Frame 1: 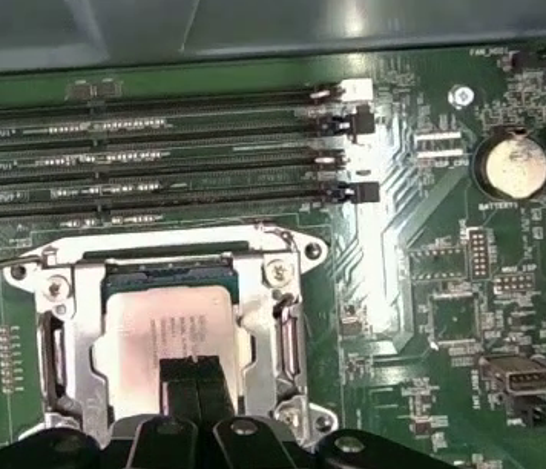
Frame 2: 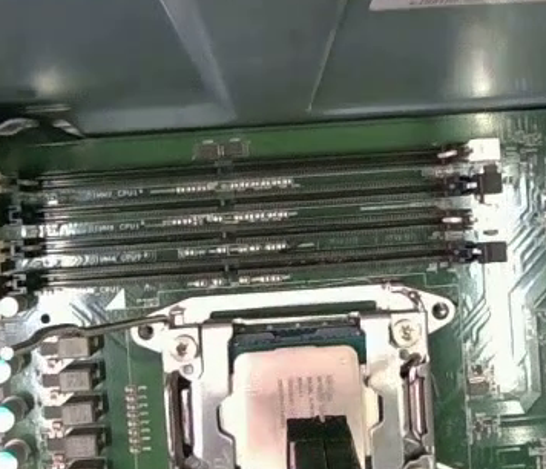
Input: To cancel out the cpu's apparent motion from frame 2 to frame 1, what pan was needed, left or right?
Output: left
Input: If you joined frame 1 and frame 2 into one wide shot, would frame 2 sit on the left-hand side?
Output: yes
